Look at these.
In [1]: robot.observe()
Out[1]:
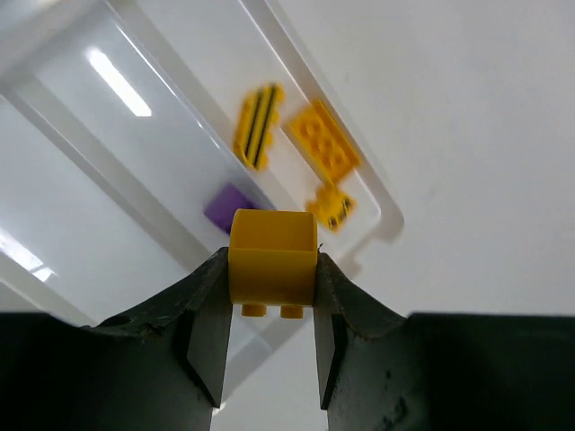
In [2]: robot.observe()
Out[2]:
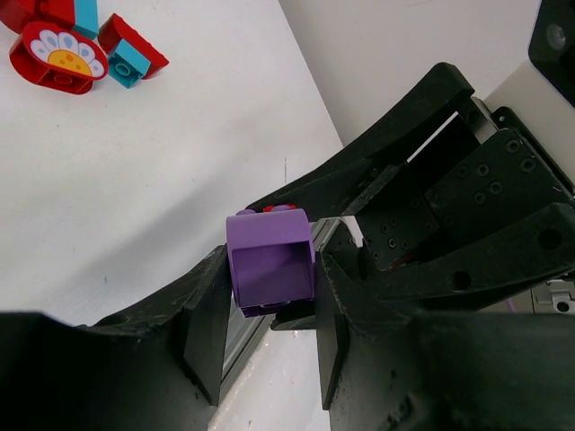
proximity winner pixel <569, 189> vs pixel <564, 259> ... pixel <564, 259>
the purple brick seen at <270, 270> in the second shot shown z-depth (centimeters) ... 13.5
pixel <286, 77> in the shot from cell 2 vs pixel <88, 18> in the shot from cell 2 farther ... pixel <286, 77> in the shot from cell 2
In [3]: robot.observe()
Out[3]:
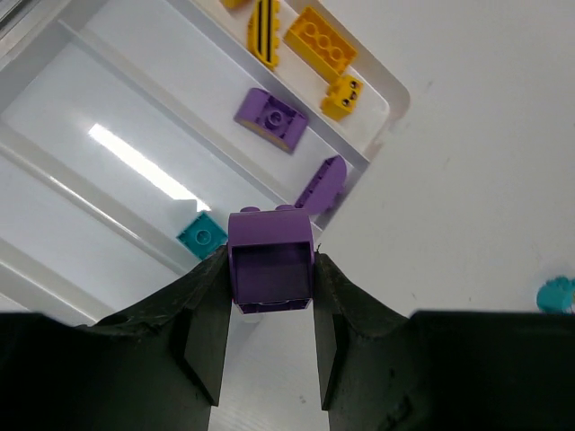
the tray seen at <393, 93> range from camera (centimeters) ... 35.0
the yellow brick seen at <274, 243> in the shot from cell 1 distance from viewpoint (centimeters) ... 13.3
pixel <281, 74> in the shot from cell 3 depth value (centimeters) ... 33.2
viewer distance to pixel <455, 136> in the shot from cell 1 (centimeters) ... 34.3
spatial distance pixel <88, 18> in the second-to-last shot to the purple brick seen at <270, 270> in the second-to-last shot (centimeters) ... 30.5
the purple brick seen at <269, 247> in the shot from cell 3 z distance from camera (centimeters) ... 13.5
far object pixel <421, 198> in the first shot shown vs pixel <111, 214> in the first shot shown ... pixel <421, 198> in the first shot shown
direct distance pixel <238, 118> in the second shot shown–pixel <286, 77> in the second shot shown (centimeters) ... 17.8
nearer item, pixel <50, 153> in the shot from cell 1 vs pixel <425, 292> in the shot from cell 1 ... pixel <50, 153> in the shot from cell 1
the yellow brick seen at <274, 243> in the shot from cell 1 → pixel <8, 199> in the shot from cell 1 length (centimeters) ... 21.0
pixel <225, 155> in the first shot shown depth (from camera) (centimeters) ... 27.2
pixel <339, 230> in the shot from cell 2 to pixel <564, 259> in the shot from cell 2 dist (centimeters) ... 50.8
